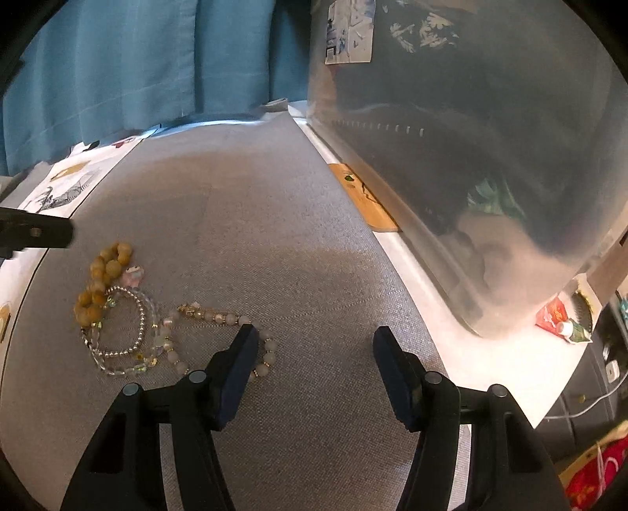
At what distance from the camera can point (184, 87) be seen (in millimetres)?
333

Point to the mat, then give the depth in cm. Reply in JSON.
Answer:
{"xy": [275, 236], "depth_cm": 18.2}

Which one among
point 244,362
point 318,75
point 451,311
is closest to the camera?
point 244,362

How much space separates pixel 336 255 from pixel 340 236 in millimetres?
20

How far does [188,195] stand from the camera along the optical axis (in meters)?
0.22

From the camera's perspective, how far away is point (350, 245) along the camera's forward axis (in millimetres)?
178

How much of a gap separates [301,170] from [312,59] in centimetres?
32.1

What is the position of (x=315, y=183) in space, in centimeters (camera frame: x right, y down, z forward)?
(0.1, -8.4, 23.6)

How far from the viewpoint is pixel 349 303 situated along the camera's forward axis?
0.474 feet

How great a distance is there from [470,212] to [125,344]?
0.23 metres

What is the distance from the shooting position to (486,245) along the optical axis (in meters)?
0.13

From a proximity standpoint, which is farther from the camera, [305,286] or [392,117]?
[392,117]

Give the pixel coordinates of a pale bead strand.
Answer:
(236, 320)

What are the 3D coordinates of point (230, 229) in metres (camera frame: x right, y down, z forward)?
(-0.067, -0.029, 0.185)

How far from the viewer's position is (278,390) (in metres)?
0.10

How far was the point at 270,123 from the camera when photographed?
0.42 m

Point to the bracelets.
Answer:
(130, 314)

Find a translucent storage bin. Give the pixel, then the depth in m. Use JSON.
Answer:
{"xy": [471, 157], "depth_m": 0.116}

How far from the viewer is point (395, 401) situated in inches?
3.02

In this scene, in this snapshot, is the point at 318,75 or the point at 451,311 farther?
the point at 318,75

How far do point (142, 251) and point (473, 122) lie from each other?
252 millimetres
